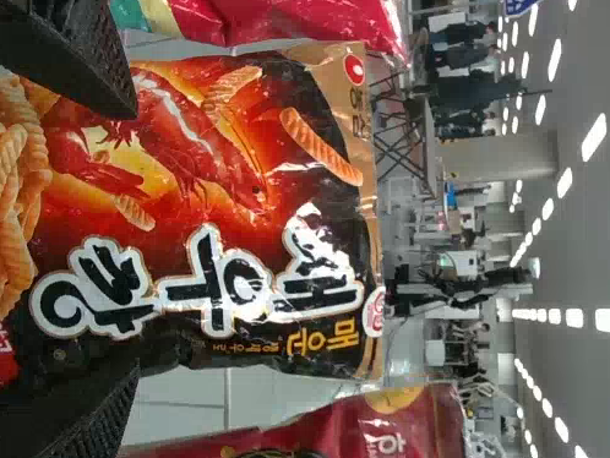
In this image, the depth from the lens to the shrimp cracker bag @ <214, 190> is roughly 20.5 cm.
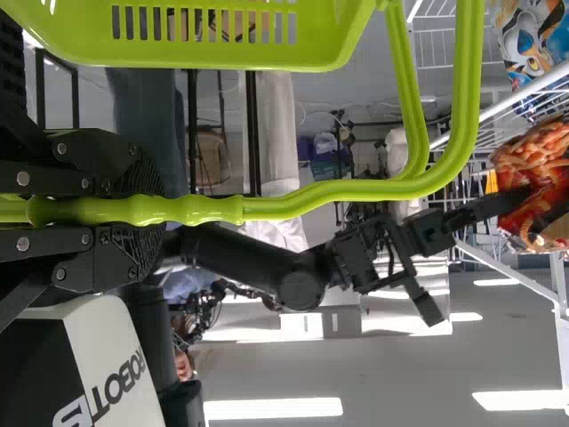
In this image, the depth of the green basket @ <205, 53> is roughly 33.4 cm.
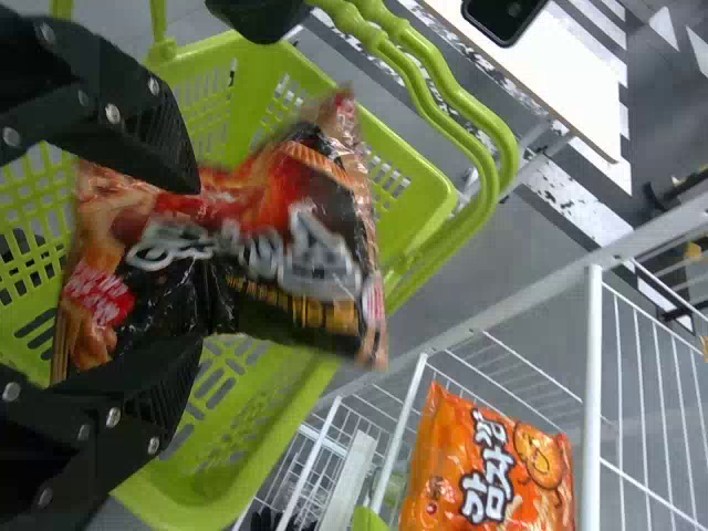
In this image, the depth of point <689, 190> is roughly 292.1 cm.
